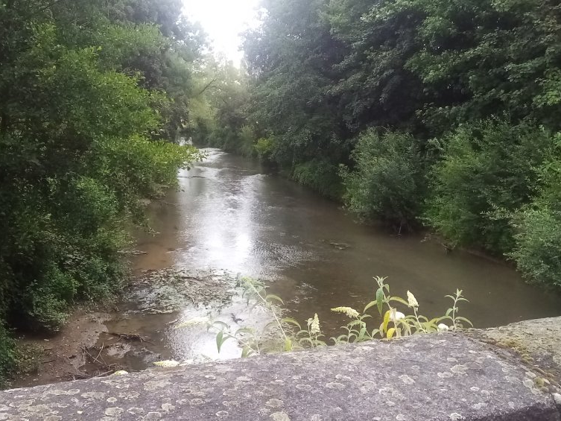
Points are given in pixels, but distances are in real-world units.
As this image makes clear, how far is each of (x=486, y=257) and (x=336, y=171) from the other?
398 inches

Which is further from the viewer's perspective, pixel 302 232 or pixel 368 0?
pixel 368 0

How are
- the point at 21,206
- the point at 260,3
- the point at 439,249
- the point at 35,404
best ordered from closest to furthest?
the point at 35,404 < the point at 21,206 < the point at 439,249 < the point at 260,3

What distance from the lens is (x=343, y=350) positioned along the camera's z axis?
1.53 meters

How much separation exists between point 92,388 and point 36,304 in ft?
25.4

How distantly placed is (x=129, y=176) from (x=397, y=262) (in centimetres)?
720

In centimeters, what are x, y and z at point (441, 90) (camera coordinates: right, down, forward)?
(505, -381, 1702)

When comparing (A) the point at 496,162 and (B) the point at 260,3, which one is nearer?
(A) the point at 496,162

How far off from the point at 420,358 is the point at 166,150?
31.0 feet

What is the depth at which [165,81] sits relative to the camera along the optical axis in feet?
61.0

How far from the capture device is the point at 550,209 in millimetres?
10275

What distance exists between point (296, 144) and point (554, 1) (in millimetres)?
11934

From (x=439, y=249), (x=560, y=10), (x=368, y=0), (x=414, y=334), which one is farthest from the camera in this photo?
(x=368, y=0)

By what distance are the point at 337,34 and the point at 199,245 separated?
11362 millimetres

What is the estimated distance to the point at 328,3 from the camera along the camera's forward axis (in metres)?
22.4

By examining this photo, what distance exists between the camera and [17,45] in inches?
247

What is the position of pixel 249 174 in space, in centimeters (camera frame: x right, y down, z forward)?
(-183, -211, 3043)

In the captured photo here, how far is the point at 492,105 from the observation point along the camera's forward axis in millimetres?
14994

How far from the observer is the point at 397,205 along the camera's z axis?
1637 centimetres

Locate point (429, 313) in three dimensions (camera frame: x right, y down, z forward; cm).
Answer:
(274, 191, 996)

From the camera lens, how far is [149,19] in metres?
18.5

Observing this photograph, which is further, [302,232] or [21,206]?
[302,232]

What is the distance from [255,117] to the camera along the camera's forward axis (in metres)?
26.6
